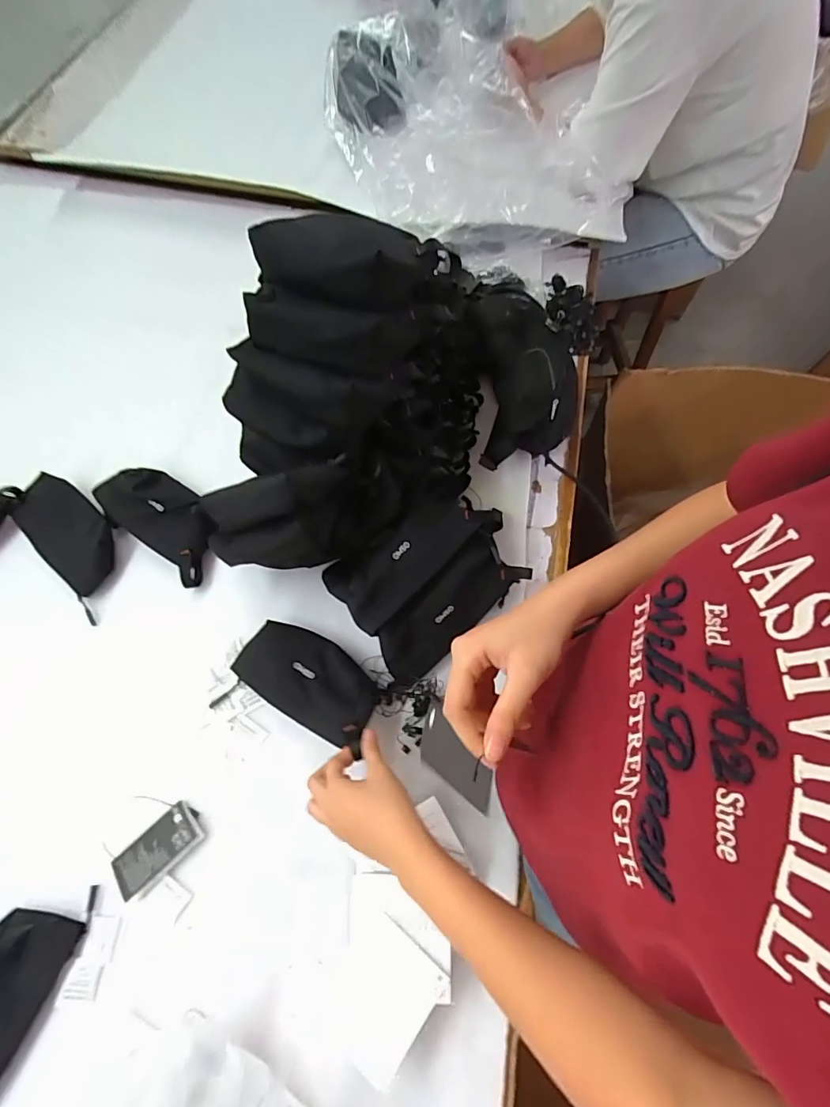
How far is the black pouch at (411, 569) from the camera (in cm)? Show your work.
Edge pixels: (359, 627), (494, 510)
Actual size ≈ 21.4 cm
Size in the image = sqrt((494 - 359)^2 + (627 - 510)^2) = 179 px
Focal length ≈ 470 px
Depth = focal length * actual size / size in the image = 470 * 21.4 / 179 = 56.2 cm
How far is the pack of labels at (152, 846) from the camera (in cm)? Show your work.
Edge pixels: (117, 886), (199, 813)
Actual size ≈ 11.9 cm
Size in the image = sqrt((199 - 117)^2 + (886 - 813)^2) = 110 px
Depth = focal length * actual size / size in the image = 470 * 11.9 / 110 = 50.8 cm
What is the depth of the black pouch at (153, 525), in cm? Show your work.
Edge pixels: (94, 489), (202, 582)
Actual size ≈ 19.8 cm
Size in the image = sqrt((202 - 94)^2 + (582 - 489)^2) = 143 px
Depth = focal length * actual size / size in the image = 470 * 19.8 / 143 = 65.1 cm
